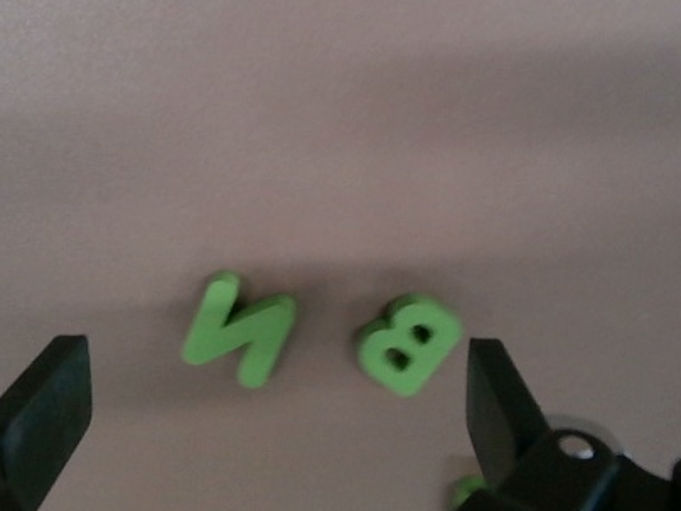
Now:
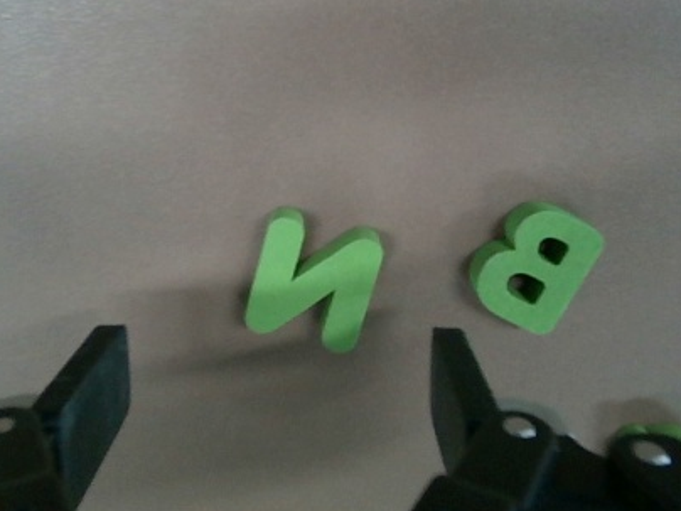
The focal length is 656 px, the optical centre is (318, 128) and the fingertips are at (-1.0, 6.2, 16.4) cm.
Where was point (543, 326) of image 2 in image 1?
[406, 390]
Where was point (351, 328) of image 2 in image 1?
[261, 372]
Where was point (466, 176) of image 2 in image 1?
[365, 267]
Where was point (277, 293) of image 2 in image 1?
[209, 335]
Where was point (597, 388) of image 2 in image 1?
[446, 444]
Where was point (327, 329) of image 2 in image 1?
[243, 370]
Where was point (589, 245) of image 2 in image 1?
[450, 333]
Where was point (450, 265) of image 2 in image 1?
[343, 335]
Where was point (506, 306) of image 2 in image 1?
[380, 371]
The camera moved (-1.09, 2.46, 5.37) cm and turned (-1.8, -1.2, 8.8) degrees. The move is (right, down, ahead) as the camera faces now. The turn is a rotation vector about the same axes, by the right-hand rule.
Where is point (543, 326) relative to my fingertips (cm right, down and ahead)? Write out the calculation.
Match in image 1: (406, 390)
Lens distortion: small
With the camera's turn undone = (406, 390) rotated by (1.8, 1.2, -8.8) degrees = (456, 350)
Shift in x = 456 - 543 = -87 px
Pixels from centre = 456 - 318 = 138 px
Depth = (focal length * move right - pixels from centre * move ahead) / shift = (656 * (-1.09) - 138 * 5.37) / (-87) = (-715.04 - 741.06) / (-87) = -1456.1 / (-87) = 16.7 cm
Right of the camera = (x - centre x) * depth / focal length = (543 - 318) * 16.7 / 656 = 5.7 cm
Down from the camera = (y - centre y) * depth / focal length = (326 - 128) * 16.7 / 656 = 5.0 cm
From the fingertips = (right, down, depth) - fingertips = (5.7, 5.0, 16.7) - (-1.0, 6.2, 16.4) = (6.7, -1.2, 0.3) cm
Between the fingers? no
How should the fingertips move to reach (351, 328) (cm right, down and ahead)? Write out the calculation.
Match in image 1: (261, 372)
Lens distortion: small
With the camera's turn undone = (261, 372) rotated by (1.8, 1.2, -8.8) degrees = (311, 353)
Shift in x = 311 - 351 = -40 px
Pixels from centre = 311 - 318 = -7 px
Depth = (focal length * move right - pixels from centre * move ahead) / shift = (656 * (-1.09) - (-7) * 5.37) / (-40) = (-715.04 - (-37.59)) / (-40) = -677.45 / (-40) = 16.9 cm
Right of the camera = (x - centre x) * depth / focal length = (351 - 318) * 16.9 / 656 = 0.9 cm
Down from the camera = (y - centre y) * depth / focal length = (328 - 128) * 16.9 / 656 = 5.2 cm
From the fingertips = (right, down, depth) - fingertips = (0.9, 5.2, 16.9) - (-1.0, 6.2, 16.4) = (1.9, -1.0, 0.5) cm
Between the fingers? maybe
